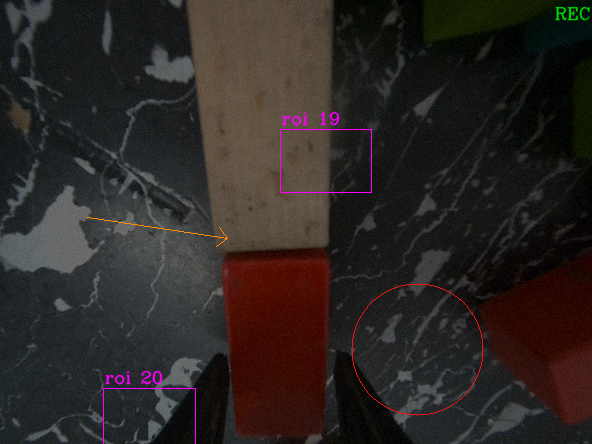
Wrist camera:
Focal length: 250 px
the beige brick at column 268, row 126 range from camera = 61 mm
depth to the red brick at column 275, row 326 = 72 mm
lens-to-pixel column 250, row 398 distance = 78 mm
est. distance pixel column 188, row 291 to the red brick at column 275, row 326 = 46 mm
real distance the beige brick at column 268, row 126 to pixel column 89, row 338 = 113 mm
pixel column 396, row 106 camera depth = 86 mm
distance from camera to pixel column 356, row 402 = 77 mm
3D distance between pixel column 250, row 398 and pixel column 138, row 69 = 105 mm
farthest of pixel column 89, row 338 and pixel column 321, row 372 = pixel column 89, row 338
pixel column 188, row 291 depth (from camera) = 99 mm
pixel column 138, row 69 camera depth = 77 mm
